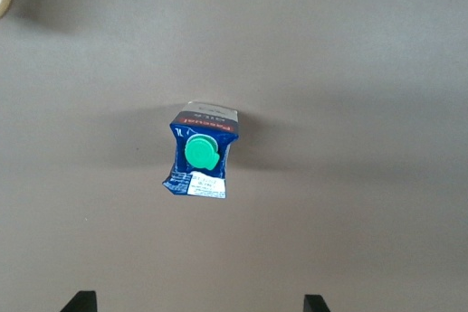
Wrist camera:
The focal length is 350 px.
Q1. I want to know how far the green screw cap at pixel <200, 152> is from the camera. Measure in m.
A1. 0.350 metres

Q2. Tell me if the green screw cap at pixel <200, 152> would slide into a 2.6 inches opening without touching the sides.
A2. yes

